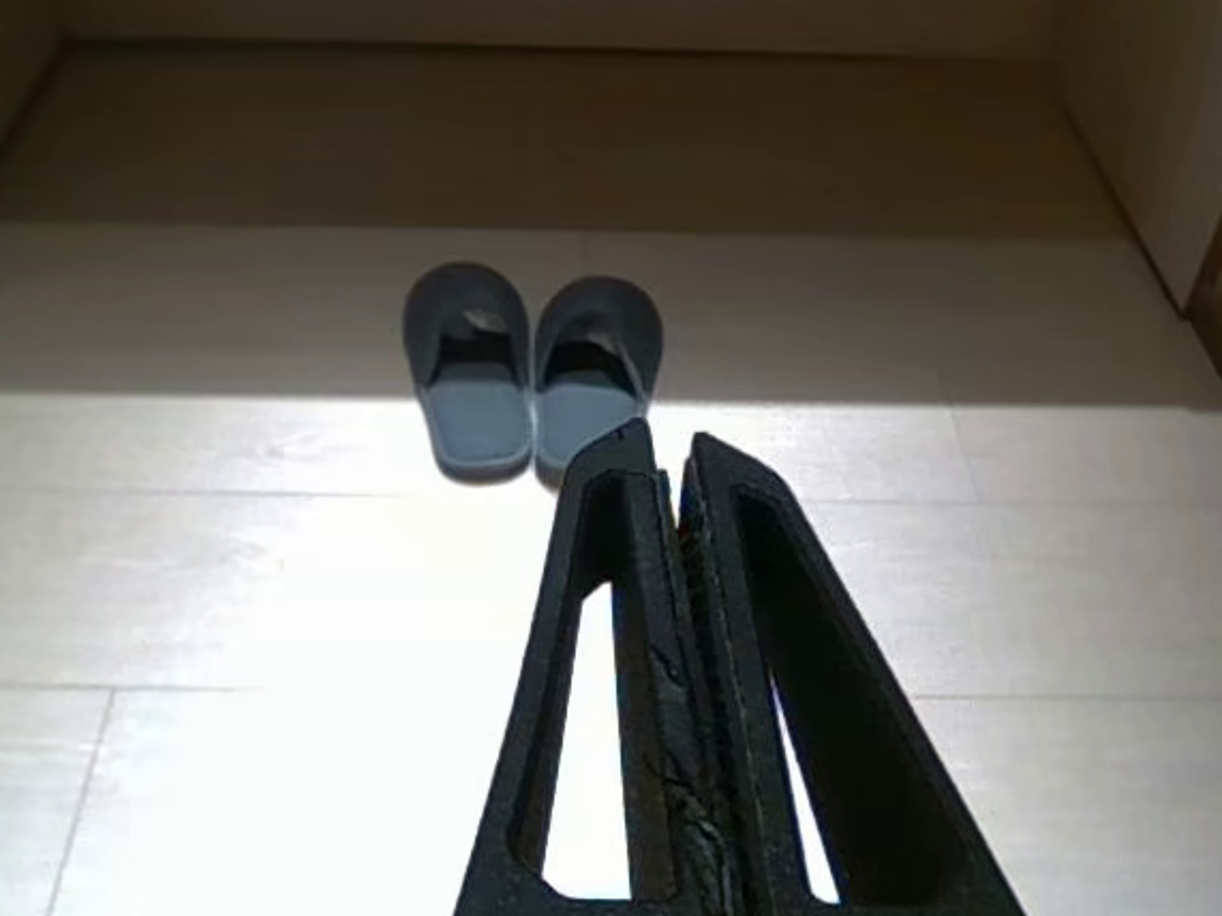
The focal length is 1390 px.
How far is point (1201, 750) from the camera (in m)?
0.93
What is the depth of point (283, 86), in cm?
157.9
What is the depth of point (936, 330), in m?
1.27
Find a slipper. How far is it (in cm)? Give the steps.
Location: (467, 319)
Edge pixels: (413, 372), (522, 370)
Size in the image = √((522 − 413)² + (372 − 370)²) = 109 px
Physical size ≈ 9.4 cm
Distance from the camera = focal length × physical size / size in the image = 1390 × 9.4 / 109 = 119.9 cm
